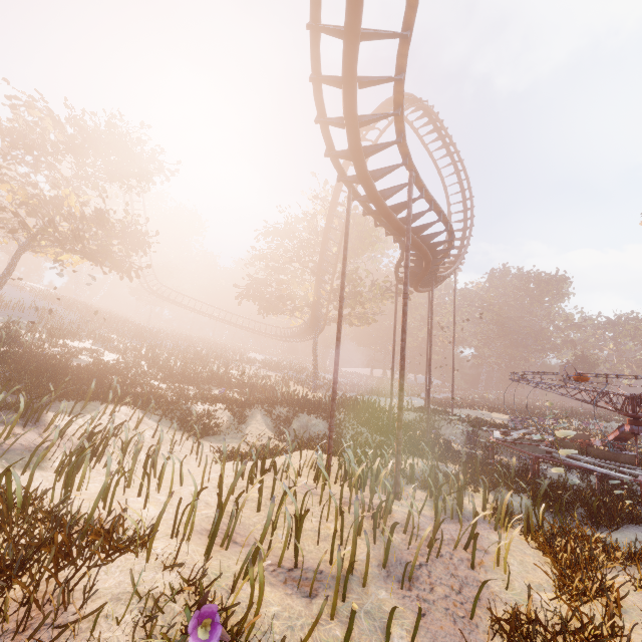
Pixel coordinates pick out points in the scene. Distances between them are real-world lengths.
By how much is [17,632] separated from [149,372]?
1988cm

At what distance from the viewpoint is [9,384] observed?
37.0 ft

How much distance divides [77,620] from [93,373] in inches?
589

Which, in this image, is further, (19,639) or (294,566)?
(294,566)

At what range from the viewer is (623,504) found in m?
9.66

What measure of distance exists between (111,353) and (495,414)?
34251 mm

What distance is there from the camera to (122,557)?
4070 mm

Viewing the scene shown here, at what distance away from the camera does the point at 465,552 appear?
651cm

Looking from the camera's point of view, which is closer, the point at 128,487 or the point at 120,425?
the point at 128,487

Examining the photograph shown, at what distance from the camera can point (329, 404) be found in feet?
62.6

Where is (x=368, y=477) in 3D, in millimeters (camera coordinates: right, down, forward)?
(1598, 5265, 10766)

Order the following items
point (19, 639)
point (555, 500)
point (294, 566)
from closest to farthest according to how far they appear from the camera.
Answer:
point (19, 639) → point (294, 566) → point (555, 500)

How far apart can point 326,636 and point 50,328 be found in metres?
27.6

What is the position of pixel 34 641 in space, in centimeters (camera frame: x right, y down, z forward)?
(-258, 288, 289)

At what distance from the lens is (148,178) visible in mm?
23062

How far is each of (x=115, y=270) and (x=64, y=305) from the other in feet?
72.5

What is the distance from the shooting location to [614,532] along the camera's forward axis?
8.52 metres

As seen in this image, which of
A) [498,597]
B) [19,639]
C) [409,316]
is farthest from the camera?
[409,316]

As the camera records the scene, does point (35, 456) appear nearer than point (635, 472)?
Yes

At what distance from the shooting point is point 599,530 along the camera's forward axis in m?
8.82

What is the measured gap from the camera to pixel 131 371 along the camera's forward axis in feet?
64.8

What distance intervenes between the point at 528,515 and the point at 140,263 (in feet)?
144

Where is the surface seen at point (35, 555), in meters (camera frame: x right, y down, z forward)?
(-3.62, 2.97, 4.07)
